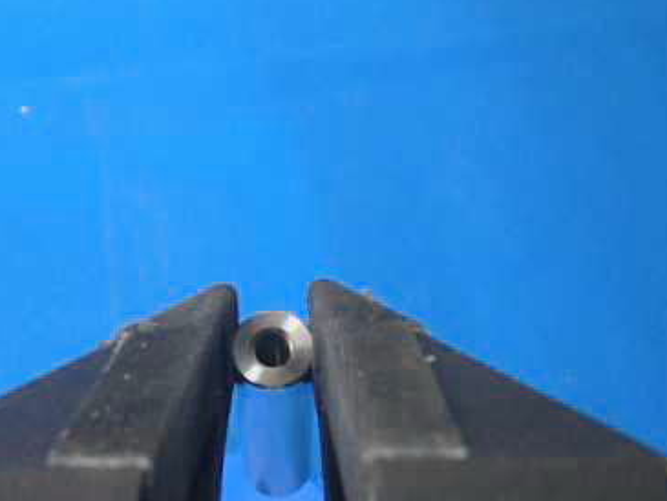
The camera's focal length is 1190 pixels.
Estimate depth: the surface at (222,258). Give it in mm. Leave out the unit. 315
Judging from the image, how far is the surface at (647,110) from the surface at (353,428)? Give it in mm. Leave out the unit. 270
The surface at (114,359) — depth? Give it in mm. Leave out the unit. 118
What distance is the surface at (165,423) from the camera at? Give it in mm. Leave out the unit. 101
Tell me the distance from the viewpoint to the surface at (647,110). Give it in mm. Leave out the unit. 355
